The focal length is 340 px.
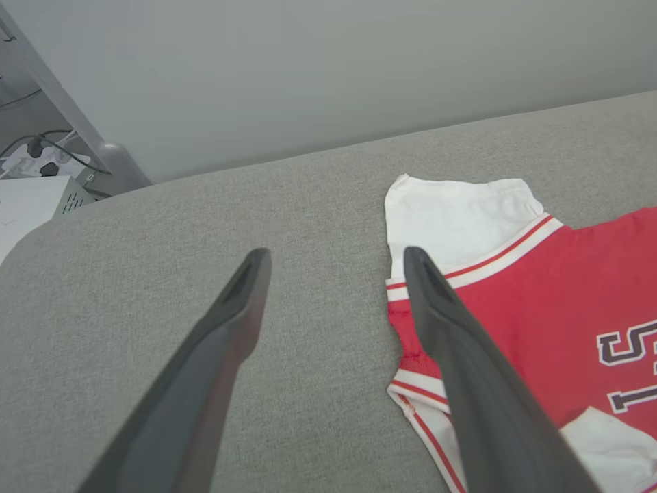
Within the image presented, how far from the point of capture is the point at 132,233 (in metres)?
0.312

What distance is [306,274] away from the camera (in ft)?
0.910

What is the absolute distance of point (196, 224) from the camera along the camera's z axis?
312 millimetres

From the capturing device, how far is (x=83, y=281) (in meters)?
0.288

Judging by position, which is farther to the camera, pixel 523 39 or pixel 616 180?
pixel 523 39

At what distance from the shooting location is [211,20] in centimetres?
39.6

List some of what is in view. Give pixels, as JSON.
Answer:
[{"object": "white box", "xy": [9, 239]}]

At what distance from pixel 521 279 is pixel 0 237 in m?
0.773

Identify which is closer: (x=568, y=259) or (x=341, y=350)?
(x=341, y=350)

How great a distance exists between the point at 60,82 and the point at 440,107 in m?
0.584

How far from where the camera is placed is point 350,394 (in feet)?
0.762

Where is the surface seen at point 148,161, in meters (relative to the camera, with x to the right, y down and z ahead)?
(-0.318, -0.151, 0.576)

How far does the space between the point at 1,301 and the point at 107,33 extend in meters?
0.328

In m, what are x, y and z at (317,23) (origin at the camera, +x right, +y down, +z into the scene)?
(-0.015, -0.293, 0.423)

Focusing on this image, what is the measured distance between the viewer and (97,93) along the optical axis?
0.452 meters

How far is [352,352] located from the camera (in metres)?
0.245

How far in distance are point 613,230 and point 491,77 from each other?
368 mm
